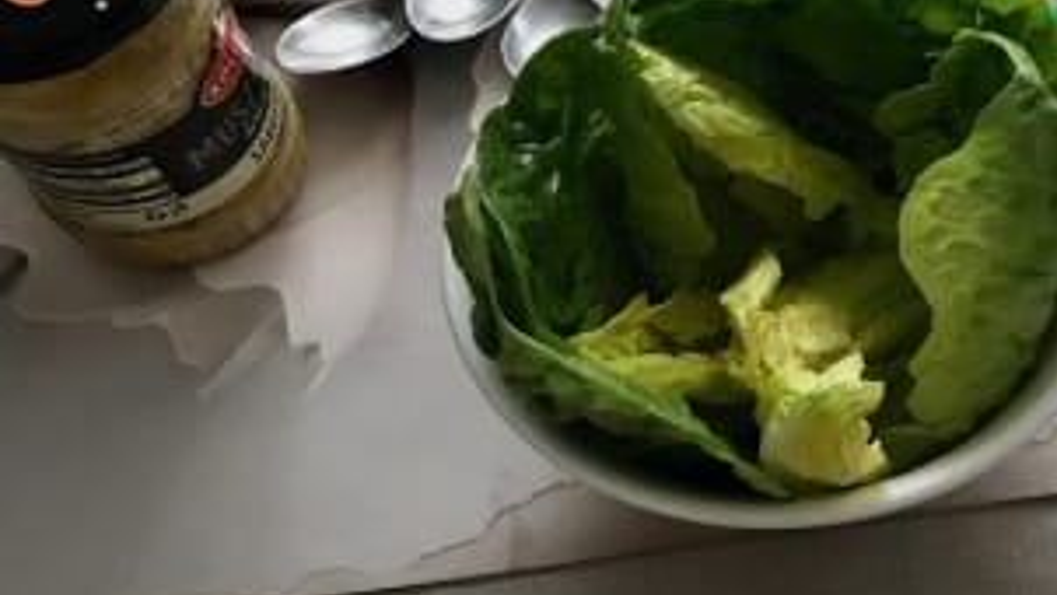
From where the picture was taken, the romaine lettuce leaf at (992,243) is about 72.0 centimetres away.
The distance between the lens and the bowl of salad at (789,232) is 76.9 centimetres.
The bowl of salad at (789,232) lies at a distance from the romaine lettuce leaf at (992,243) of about 6.7 centimetres.
